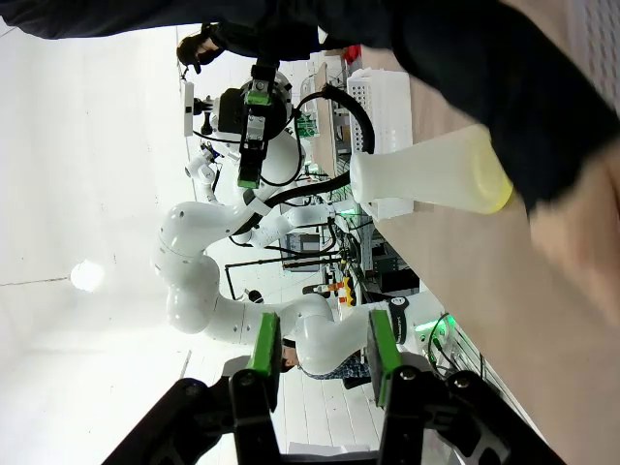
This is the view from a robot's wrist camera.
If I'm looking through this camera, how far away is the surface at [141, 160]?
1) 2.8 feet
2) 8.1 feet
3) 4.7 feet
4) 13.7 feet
4)
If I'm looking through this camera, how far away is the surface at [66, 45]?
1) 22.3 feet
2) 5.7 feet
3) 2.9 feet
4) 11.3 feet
4)
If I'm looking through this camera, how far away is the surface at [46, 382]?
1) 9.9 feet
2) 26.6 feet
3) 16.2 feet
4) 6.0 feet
1)
